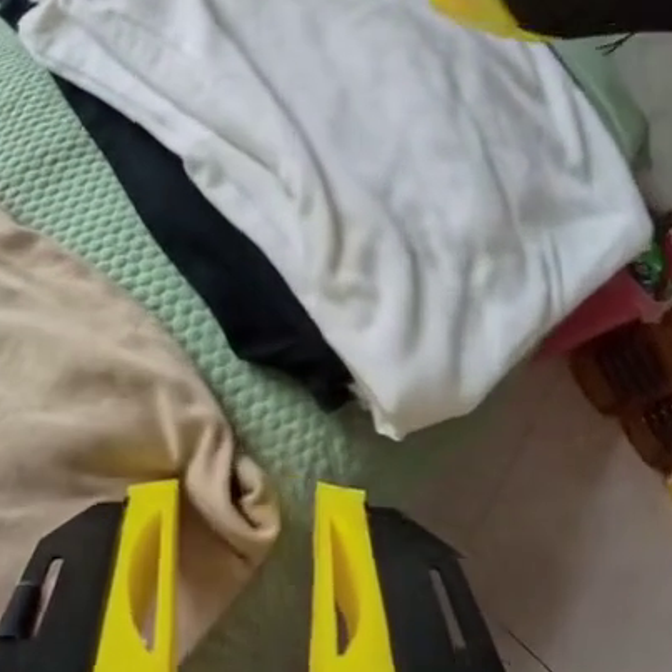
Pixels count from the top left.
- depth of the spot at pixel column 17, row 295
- 156 millimeters
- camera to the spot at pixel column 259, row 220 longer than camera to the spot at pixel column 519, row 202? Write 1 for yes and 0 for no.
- 0
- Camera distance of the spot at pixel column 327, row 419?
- 183 millimeters
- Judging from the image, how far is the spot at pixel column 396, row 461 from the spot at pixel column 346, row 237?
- 102 millimeters
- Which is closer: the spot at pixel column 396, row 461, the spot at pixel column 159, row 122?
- the spot at pixel column 159, row 122
